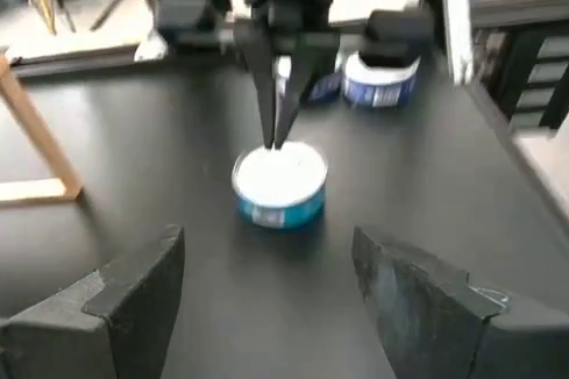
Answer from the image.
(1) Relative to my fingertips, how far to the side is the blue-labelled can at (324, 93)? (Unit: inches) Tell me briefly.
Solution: Just about 3.9 inches right.
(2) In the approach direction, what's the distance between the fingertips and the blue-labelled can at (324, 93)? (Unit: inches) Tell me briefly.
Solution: 15.1 inches forward.
